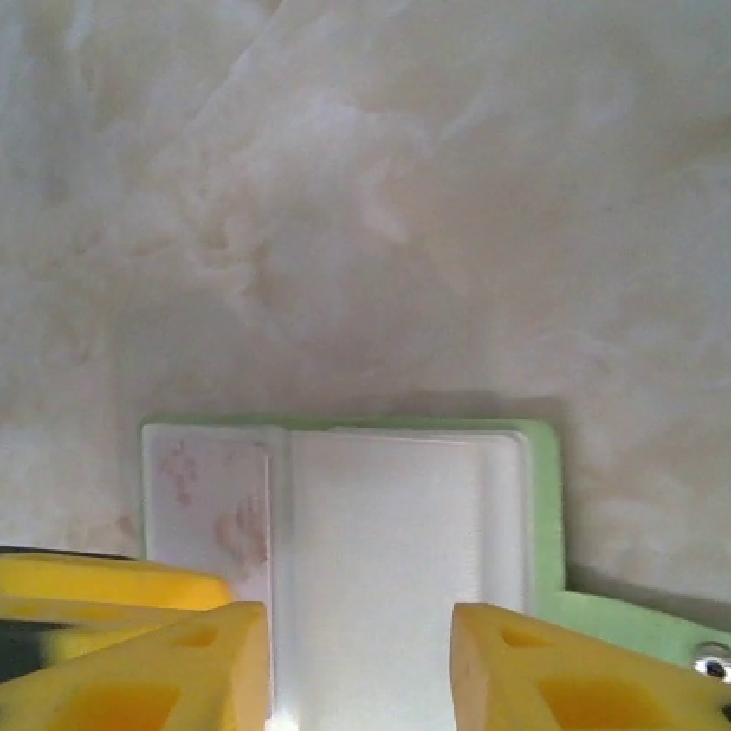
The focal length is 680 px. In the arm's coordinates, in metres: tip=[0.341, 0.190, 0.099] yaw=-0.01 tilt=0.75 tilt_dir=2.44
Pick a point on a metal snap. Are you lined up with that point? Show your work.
Metal snap: pixel (711, 660)
Spot straight below the gripper: (572, 524)
Error right in the image ≈ 0.030 m
Error up in the image ≈ -0.027 m
Image right, in the arm's axes = (cos(yaw), sin(yaw)) = (cos(-0.01), sin(-0.01)) = (1.000, -0.010)
Image up, in the arm's axes = (-sin(yaw), cos(yaw)) = (0.010, 1.000)
Move = error right × image right + error up × image up = 0.030 × (1.000, -0.010) + (-0.027) × (0.010, 1.000) = (0.030, -0.027) m
Goal = tip + move = (0.341, 0.190) + (0.030, -0.027) = (0.371, 0.163) m
Length of the move = √(0.030² + (-0.027)²) = 0.040 m
Lined up (within 0.02 m)? 0.040 ≥ 0.02, so no
